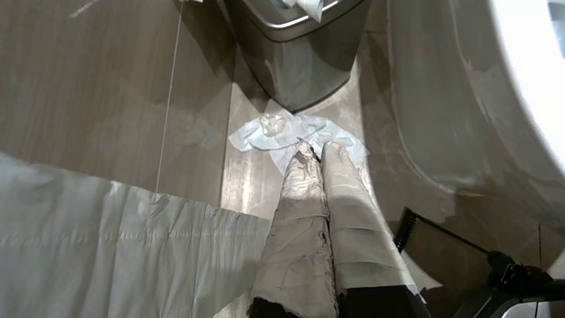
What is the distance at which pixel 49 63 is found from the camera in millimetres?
234

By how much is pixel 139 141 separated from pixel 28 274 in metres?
0.27

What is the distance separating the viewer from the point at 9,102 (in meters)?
0.20

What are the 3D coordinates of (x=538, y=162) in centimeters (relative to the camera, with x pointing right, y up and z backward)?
(19.9, -0.3, -26.2)

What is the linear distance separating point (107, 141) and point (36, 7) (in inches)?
4.66

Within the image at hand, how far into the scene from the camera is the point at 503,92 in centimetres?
27.5

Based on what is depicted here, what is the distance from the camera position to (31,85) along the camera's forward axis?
0.22m

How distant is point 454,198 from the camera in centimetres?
64.2

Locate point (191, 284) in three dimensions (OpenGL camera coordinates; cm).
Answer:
(-6.7, -9.2, -24.8)

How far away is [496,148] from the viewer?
13.10 inches

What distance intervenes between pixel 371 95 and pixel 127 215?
628 mm

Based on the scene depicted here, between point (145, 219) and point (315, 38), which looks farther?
point (315, 38)

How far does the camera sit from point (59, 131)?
24.8 centimetres

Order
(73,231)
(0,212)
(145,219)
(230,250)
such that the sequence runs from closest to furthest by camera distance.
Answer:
1. (0,212)
2. (73,231)
3. (145,219)
4. (230,250)

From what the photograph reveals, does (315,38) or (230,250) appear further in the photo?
(315,38)

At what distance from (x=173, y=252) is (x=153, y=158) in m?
0.21

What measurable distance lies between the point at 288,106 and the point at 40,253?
583 millimetres

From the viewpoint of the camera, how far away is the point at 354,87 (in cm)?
71.6

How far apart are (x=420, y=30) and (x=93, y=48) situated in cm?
49.5

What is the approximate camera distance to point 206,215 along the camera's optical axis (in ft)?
0.90

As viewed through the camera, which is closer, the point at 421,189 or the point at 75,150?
the point at 75,150

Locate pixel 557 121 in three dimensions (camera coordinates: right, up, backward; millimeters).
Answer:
(200, 27, -246)

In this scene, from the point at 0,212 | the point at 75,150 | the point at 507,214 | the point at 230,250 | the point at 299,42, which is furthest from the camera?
the point at 507,214
